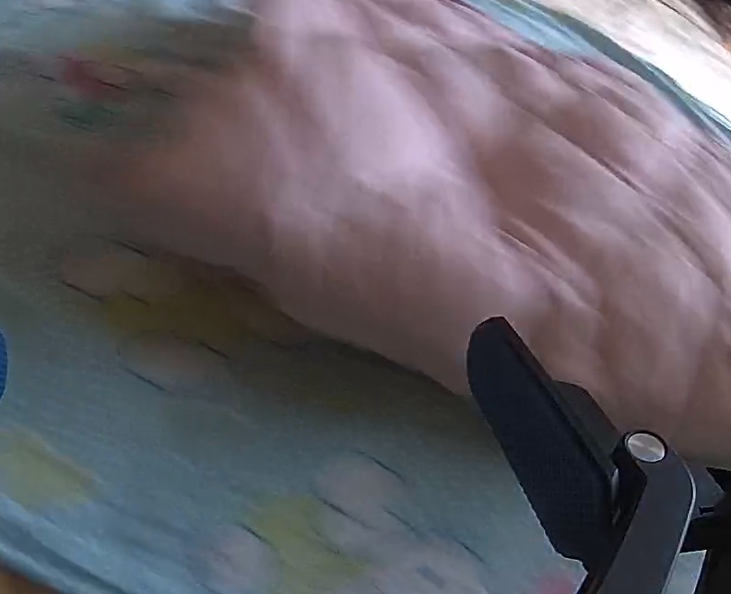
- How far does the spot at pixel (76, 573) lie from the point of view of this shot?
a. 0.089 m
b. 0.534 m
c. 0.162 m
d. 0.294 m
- c
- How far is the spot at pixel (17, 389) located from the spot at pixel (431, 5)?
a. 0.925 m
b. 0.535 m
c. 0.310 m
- c
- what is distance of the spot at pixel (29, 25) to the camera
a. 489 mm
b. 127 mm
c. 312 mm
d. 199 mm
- c
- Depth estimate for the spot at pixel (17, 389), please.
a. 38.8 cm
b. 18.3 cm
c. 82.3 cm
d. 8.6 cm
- b
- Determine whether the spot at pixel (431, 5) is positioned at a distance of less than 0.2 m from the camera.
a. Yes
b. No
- b
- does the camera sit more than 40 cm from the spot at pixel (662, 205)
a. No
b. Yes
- a
